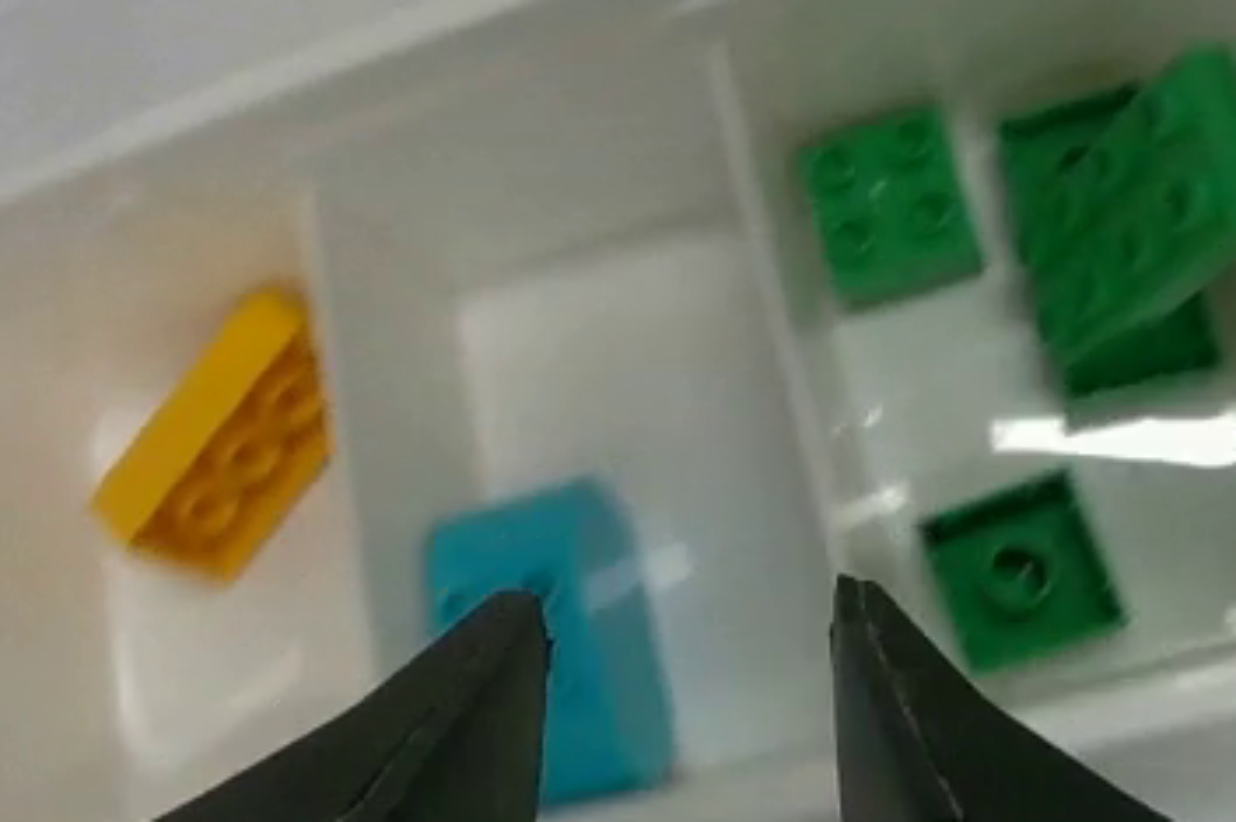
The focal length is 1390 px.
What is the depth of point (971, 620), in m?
0.258
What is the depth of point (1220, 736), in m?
0.266
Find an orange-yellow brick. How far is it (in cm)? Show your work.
Pixel: (232, 445)
Opposite edges: (175, 391), (302, 490)
Apparent span = sqrt((302 - 175)**2 + (490 - 391)**2) = 161 px
True span ~ 3.7 cm
Depth = focal length * true span / apparent span = 1390 * 3.7 / 161 = 31.9 cm
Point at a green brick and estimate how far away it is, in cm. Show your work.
Pixel: (1020, 568)
Opposite edges: (991, 497), (1052, 653)
Apparent span = sqrt((1052 - 991)**2 + (653 - 497)**2) = 168 px
True span ~ 3.1 cm
Depth = focal length * true span / apparent span = 1390 * 3.1 / 168 = 25.6 cm
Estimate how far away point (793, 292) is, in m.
0.254
